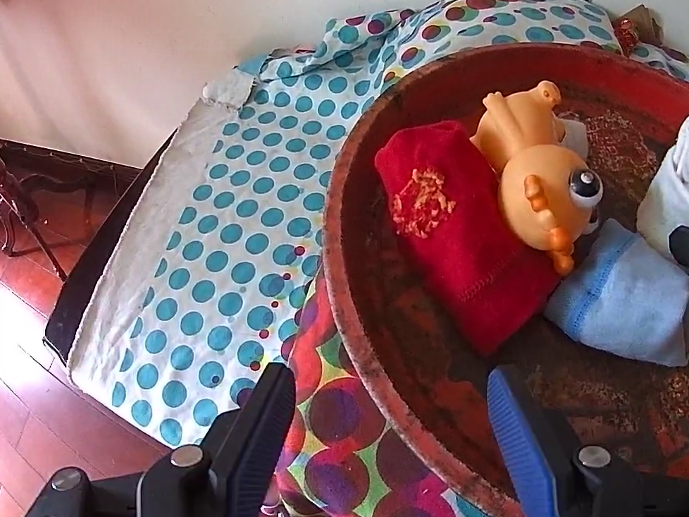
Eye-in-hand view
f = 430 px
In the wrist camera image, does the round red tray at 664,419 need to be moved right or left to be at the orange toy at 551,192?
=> Left.
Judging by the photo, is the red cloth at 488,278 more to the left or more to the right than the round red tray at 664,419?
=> Left.
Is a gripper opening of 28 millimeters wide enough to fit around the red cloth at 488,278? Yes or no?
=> No.
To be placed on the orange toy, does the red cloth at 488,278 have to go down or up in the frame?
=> Up.
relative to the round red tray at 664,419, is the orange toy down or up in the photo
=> Up.
